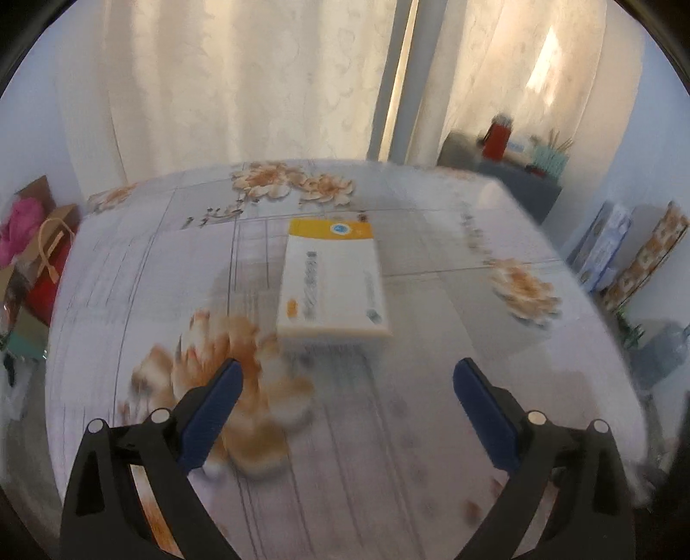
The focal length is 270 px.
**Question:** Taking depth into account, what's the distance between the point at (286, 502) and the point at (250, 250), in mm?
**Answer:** 211

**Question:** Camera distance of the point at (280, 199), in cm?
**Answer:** 29.8

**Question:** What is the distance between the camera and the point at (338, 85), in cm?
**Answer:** 70.9

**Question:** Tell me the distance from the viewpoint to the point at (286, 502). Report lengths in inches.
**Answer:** 4.5

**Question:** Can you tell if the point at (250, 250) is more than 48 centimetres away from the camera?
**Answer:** nope

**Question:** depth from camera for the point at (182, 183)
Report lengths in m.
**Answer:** 0.308

